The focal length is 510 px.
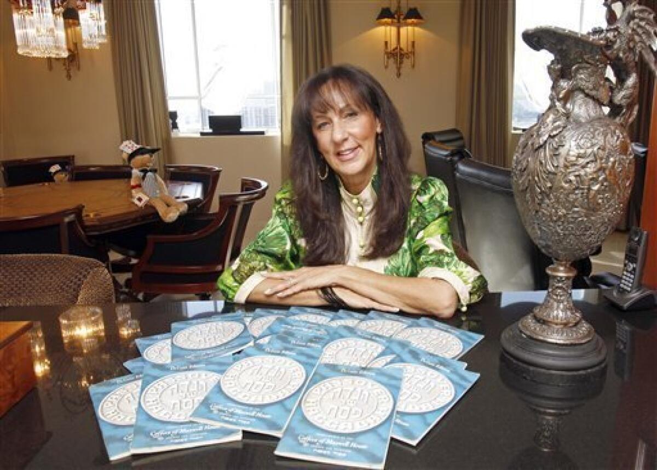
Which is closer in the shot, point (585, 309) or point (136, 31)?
point (585, 309)

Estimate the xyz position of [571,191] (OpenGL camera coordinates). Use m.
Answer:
(0.36, 0.06, -0.76)

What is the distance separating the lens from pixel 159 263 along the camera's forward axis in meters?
3.09

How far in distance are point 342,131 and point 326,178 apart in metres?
0.19

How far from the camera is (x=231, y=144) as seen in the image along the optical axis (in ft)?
19.2

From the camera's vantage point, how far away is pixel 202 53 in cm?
588

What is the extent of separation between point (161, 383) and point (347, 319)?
0.40 m

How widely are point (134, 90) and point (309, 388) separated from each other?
555cm

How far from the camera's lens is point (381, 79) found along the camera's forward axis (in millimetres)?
5867

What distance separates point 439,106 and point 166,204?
3.87m

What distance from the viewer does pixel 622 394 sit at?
77cm

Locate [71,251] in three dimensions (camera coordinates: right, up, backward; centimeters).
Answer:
(-130, -8, -257)

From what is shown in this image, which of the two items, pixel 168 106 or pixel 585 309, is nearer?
pixel 585 309

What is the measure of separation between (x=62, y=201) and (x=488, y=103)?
4502 millimetres

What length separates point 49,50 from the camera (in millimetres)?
3703

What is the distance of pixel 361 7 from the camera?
5652 mm

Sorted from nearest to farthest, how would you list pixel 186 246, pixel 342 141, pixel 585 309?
pixel 585 309, pixel 342 141, pixel 186 246

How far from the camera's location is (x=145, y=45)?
215 inches

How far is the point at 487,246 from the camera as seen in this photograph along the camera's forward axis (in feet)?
8.38

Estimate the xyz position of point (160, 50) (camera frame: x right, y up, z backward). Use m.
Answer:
(-1.83, 2.01, -5.56)

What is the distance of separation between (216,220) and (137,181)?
775mm

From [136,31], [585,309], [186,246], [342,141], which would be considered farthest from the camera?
[136,31]

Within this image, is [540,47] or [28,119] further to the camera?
[28,119]
